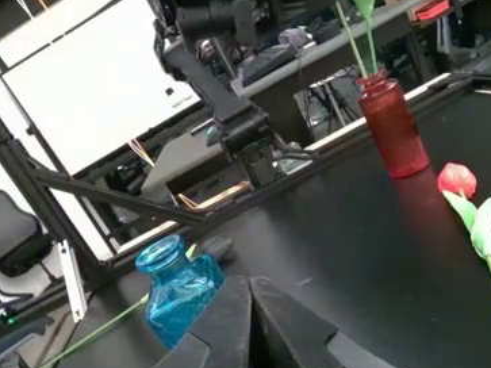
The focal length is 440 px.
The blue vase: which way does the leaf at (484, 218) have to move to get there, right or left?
Left
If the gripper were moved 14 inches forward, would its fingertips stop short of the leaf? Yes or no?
No
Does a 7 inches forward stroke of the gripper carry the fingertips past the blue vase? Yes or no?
No
